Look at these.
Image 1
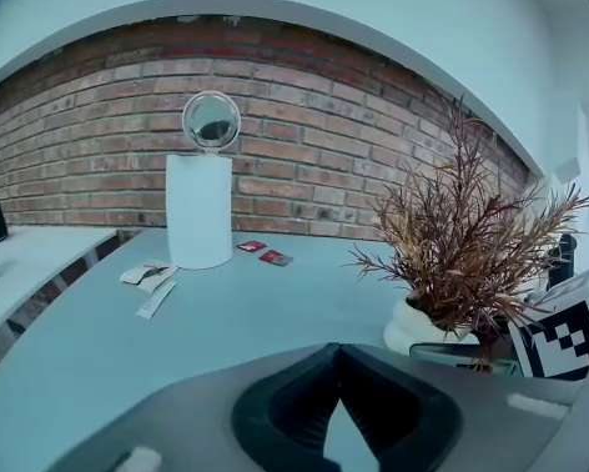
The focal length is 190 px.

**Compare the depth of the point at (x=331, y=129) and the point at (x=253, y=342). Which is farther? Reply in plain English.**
I'd go with the point at (x=331, y=129).

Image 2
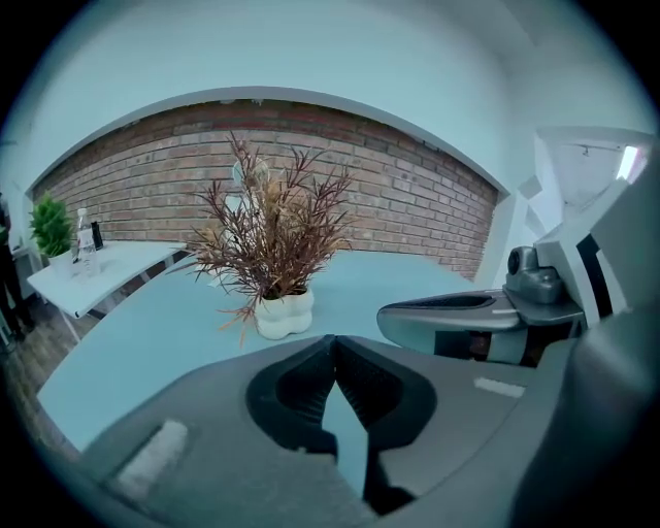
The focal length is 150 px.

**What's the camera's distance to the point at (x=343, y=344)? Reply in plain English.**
9 cm, roughly.

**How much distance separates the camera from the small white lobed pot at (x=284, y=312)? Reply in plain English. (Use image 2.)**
The small white lobed pot at (x=284, y=312) sits about 21 cm away.

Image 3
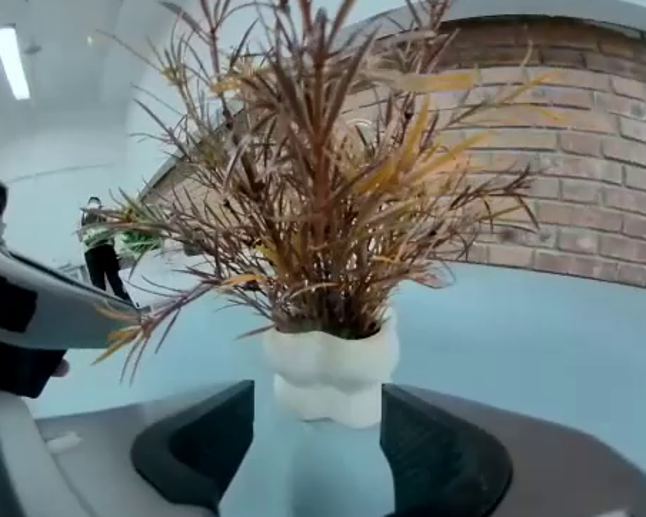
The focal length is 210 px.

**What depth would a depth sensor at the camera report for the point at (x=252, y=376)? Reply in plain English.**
Maybe 19 cm.

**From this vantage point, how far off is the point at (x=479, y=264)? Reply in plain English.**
Close to 49 cm.

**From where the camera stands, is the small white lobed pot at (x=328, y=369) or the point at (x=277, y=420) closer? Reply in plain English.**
The small white lobed pot at (x=328, y=369) is in front.

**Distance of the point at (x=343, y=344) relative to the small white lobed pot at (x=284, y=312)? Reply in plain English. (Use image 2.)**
Around 14 cm.

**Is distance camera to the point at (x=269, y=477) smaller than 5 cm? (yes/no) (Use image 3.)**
No

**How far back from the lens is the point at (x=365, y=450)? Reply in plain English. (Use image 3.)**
I'd estimate 11 cm.

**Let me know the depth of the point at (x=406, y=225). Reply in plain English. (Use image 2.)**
Estimated at 82 cm.

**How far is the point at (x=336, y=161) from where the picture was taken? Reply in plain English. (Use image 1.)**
The depth is 58 cm.

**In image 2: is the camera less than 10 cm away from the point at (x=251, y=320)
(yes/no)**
No

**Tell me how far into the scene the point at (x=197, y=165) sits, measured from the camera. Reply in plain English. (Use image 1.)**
It's 32 cm away.

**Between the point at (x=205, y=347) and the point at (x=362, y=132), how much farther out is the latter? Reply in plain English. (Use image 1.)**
About 36 cm further away.

